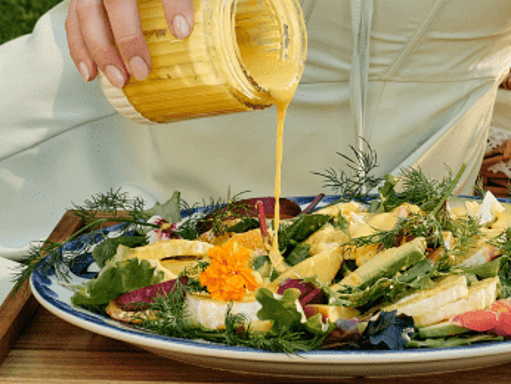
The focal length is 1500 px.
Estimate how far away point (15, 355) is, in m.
0.895
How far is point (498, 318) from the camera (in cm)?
83.4
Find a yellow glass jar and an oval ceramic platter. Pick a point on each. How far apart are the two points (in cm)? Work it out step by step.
Yellow glass jar: at (219, 48), depth ≈ 87.2 cm
Oval ceramic platter: at (362, 362), depth ≈ 81.1 cm
Offset in the image plane ≈ 19.4 cm
Depth offset = 87.2 - 81.1 = 6.1 cm
Distance = √(offset in the image plane² + depth offset²) = √(19.4² + 6.1²) = 20.3 cm
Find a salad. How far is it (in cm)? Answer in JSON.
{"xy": [356, 268], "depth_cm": 92.4}
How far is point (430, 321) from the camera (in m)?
0.844
